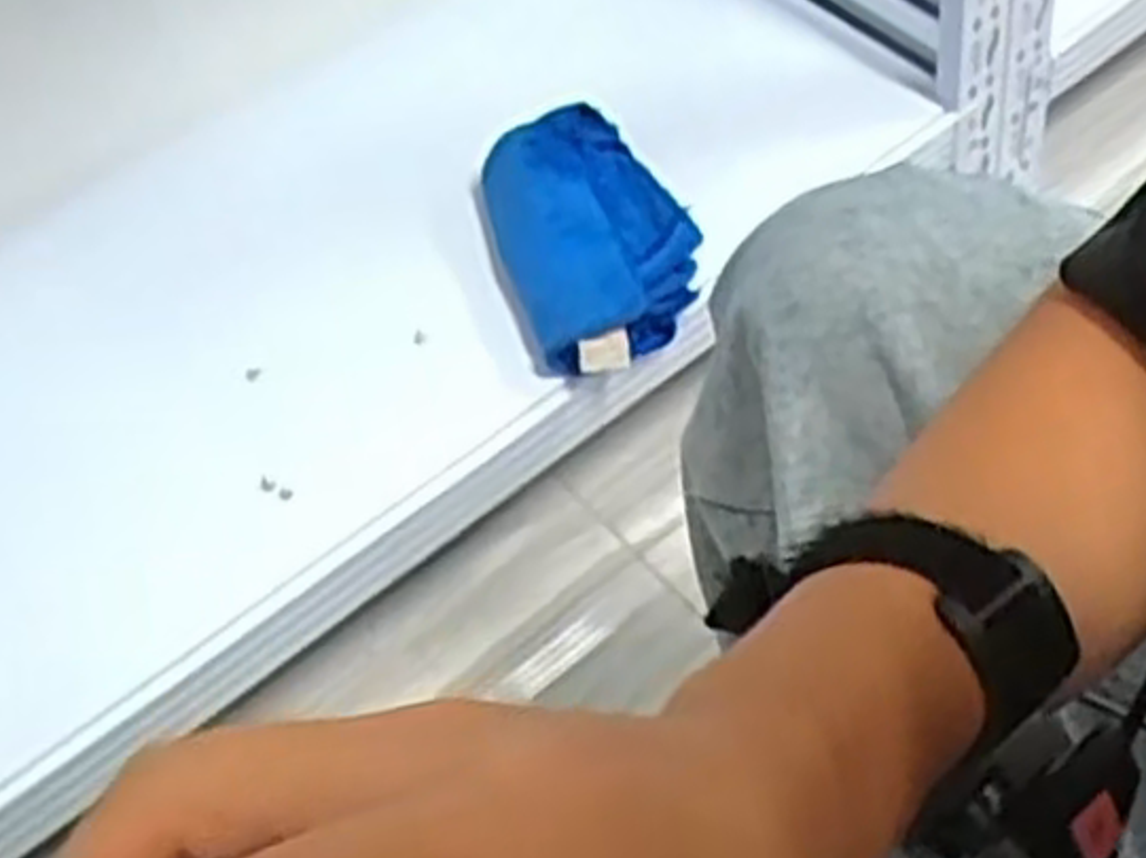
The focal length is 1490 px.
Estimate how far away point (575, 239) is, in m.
0.921
